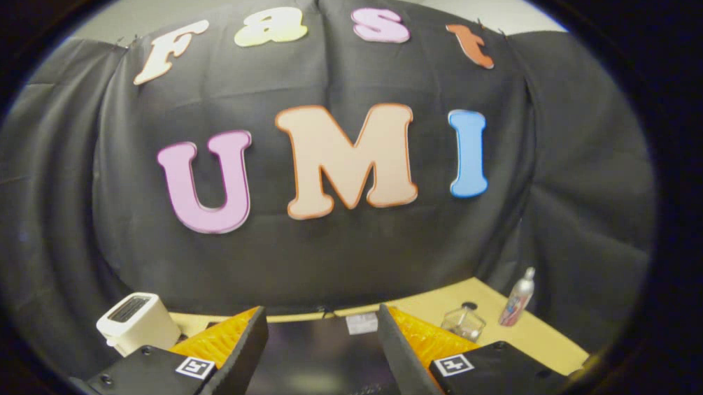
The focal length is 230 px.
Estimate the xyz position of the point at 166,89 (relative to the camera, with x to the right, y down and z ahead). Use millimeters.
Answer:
(-549, -414, 456)

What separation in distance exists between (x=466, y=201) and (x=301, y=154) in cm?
51.1

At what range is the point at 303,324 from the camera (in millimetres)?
477

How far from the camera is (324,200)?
56.0cm

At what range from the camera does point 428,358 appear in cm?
6.8

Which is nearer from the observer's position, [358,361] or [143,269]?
[358,361]

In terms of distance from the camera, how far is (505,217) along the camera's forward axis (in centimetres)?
73.2

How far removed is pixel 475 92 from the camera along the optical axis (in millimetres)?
631

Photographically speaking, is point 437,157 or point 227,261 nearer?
point 227,261

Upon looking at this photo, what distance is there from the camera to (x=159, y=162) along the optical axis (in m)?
0.480

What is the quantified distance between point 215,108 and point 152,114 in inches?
9.66

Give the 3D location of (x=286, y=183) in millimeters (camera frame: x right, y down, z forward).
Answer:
(-158, -41, 544)

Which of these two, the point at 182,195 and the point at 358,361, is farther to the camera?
the point at 182,195

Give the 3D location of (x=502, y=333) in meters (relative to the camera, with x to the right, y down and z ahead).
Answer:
(0.398, 0.368, 0.375)

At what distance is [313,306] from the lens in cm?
60.6

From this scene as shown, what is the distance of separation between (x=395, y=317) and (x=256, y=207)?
0.503 meters

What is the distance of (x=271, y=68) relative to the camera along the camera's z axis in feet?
1.681

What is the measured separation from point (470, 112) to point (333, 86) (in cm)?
44.1

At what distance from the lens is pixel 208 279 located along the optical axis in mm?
538

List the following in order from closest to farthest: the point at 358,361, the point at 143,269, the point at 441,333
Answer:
1. the point at 441,333
2. the point at 358,361
3. the point at 143,269

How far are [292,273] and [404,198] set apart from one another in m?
0.384

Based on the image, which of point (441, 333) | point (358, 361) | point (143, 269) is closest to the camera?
point (441, 333)

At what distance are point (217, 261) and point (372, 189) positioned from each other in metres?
0.481
